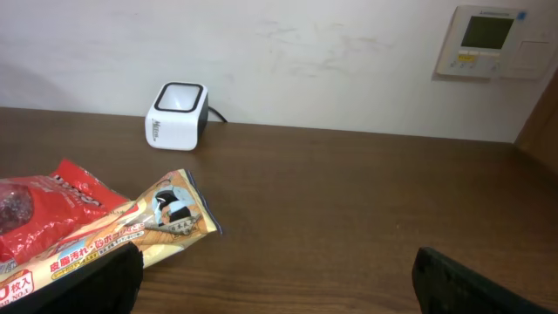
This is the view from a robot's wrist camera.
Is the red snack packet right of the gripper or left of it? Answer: left
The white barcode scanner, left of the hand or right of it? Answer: left
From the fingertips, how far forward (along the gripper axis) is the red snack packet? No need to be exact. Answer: roughly 6 inches
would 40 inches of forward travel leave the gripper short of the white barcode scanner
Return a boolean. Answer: false
